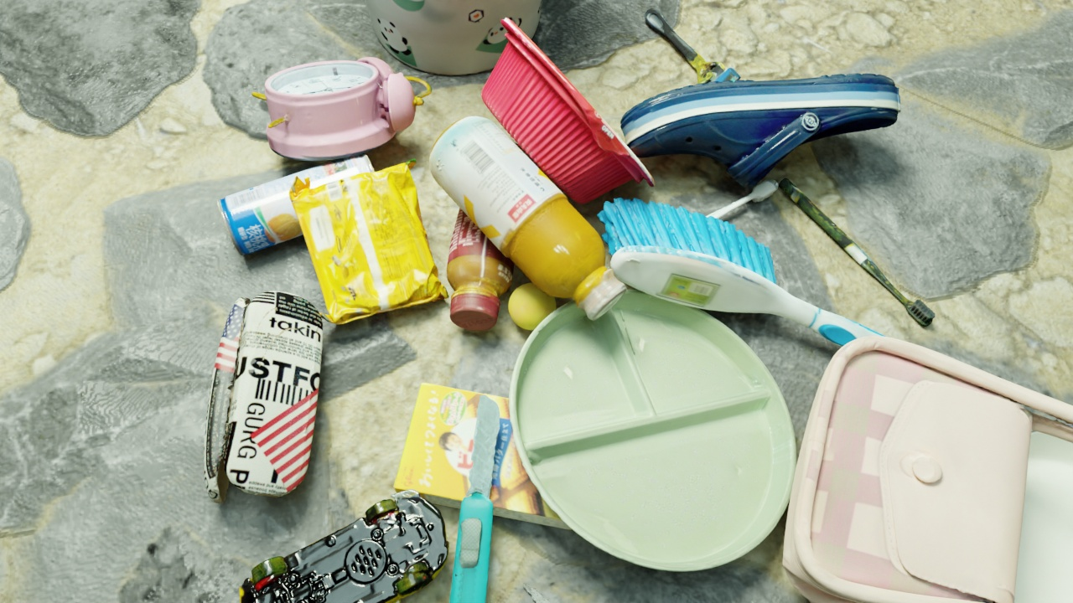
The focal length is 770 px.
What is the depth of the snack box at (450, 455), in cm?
59.4
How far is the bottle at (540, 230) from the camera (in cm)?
61.0
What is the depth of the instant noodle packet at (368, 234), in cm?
65.1
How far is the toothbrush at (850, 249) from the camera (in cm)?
69.9
